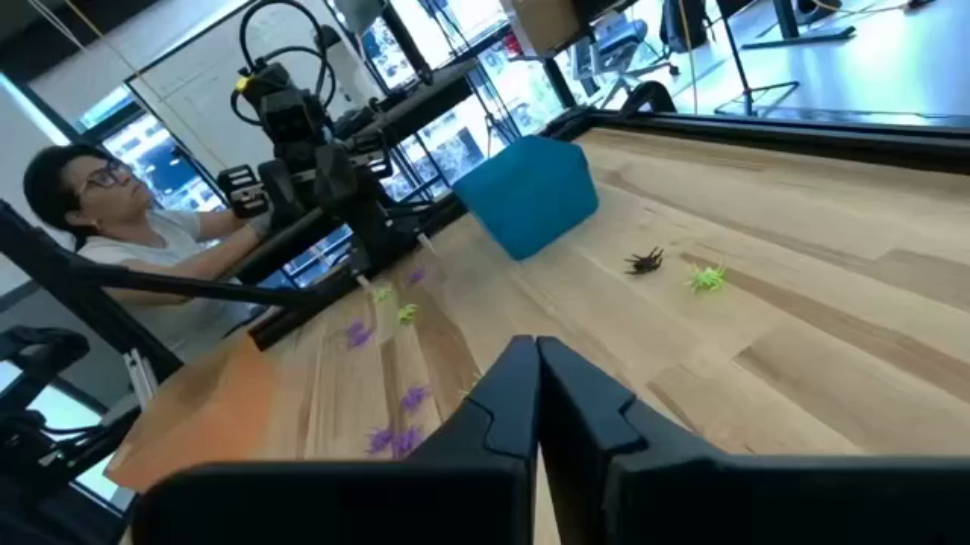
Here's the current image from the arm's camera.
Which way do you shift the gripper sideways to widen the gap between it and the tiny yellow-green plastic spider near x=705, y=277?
Left.
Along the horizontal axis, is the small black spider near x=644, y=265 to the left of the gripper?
No.
